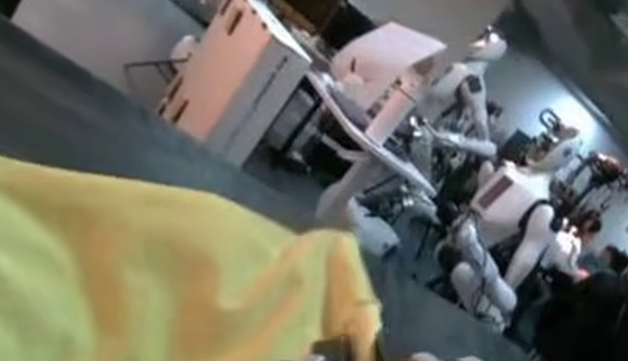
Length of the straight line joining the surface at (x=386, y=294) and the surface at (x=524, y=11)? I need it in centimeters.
I get 741.9 cm.
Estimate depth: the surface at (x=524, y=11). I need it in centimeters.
Maybe 703.4 cm.
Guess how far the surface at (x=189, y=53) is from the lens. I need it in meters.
That's 3.727 m.
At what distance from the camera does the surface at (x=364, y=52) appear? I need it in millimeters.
Its depth is about 2806 mm.
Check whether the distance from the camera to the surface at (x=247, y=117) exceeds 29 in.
yes
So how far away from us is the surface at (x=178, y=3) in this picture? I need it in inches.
About 233.3 in.
